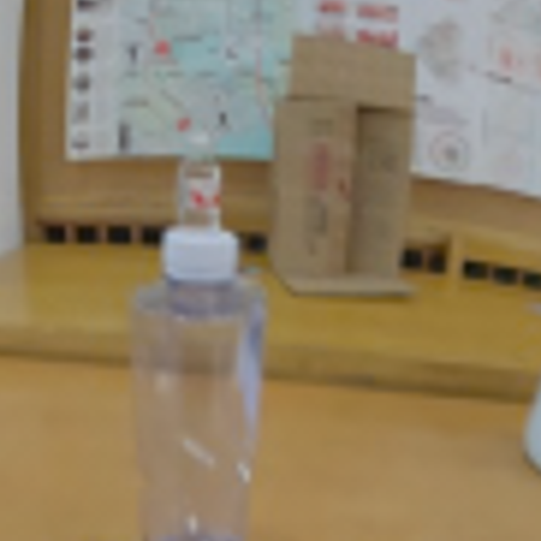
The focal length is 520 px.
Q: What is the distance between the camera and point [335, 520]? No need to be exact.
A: 37 cm.
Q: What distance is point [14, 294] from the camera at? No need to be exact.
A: 71 cm.
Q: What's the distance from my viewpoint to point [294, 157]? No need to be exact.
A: 82 cm.
